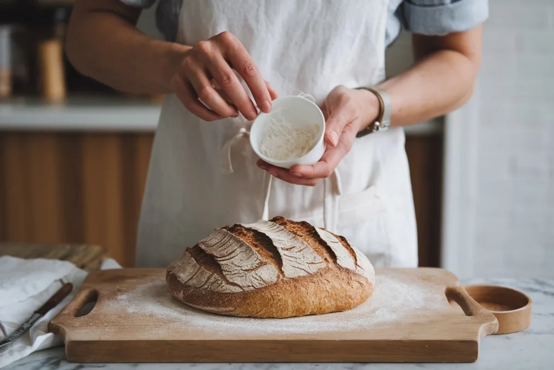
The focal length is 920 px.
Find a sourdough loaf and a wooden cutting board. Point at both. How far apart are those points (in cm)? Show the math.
Sourdough loaf: at (271, 272), depth ≈ 112.7 cm
Wooden cutting board: at (308, 338), depth ≈ 104.9 cm
Offset across the image ≈ 8.0 cm
Depth offset = 112.7 - 104.9 = 7.8 cm
Total distance = sqrt(offset across the image^2 + depth offset^2) = sqrt(8.0^2 + 7.8^2) = 11.2 cm
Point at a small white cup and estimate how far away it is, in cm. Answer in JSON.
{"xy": [296, 117], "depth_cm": 119.5}
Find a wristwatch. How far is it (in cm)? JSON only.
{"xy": [382, 112], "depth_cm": 127.9}
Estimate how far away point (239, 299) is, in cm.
111.0
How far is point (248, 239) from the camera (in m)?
1.178
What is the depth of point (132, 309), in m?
1.141
